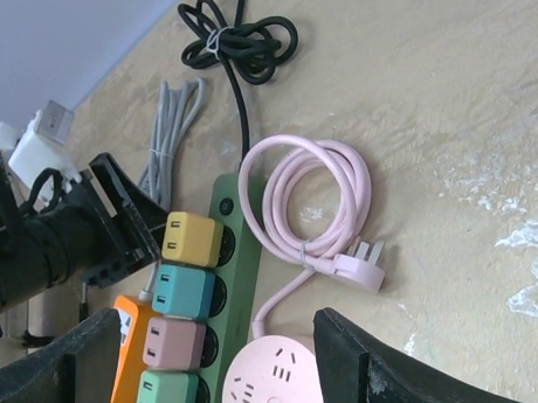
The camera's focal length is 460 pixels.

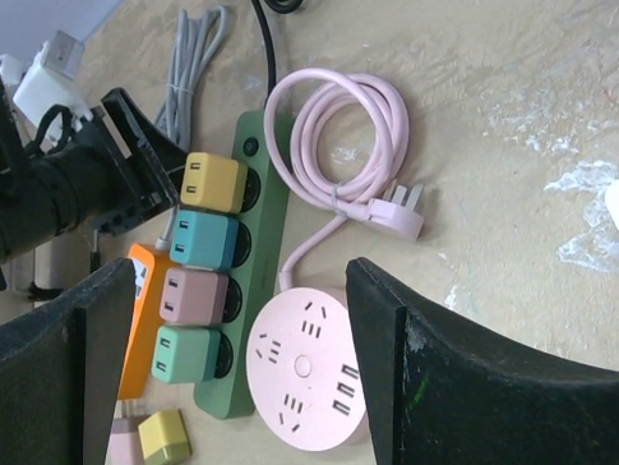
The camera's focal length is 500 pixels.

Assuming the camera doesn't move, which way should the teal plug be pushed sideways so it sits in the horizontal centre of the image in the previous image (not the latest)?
Right
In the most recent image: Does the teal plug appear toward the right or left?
Left
